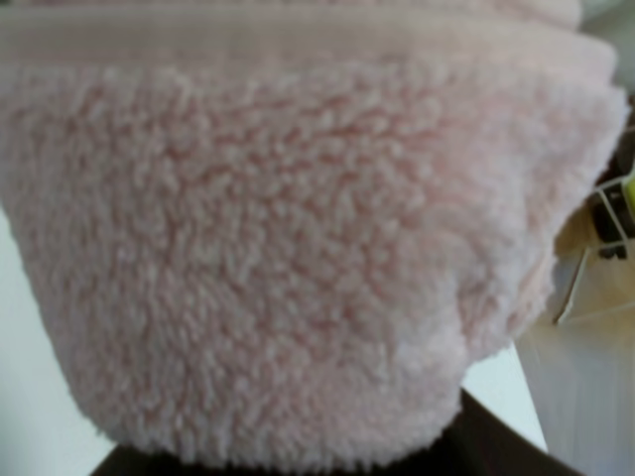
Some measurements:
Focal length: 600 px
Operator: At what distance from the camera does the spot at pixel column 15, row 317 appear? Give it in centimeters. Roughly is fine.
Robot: 21 centimeters
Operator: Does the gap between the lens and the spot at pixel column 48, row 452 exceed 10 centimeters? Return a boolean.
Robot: true
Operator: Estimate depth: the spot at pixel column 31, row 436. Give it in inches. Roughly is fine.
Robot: 8 inches
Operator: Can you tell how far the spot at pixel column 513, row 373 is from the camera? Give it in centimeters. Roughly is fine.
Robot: 40 centimeters
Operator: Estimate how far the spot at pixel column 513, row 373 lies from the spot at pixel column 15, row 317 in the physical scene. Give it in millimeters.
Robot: 307 millimeters
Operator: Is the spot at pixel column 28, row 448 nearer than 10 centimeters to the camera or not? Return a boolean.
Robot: false
